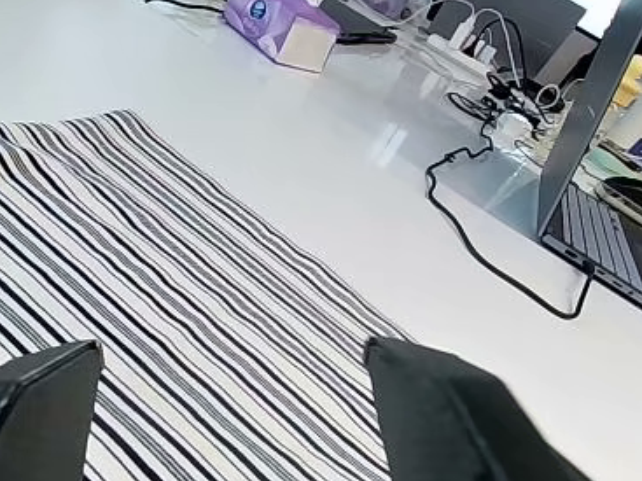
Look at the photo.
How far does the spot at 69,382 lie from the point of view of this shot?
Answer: around 0.080 m
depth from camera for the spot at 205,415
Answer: around 0.216 m
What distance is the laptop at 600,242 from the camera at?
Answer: around 0.695 m
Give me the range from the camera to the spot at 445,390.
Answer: around 0.074 m
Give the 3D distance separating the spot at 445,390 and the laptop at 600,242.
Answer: around 0.694 m
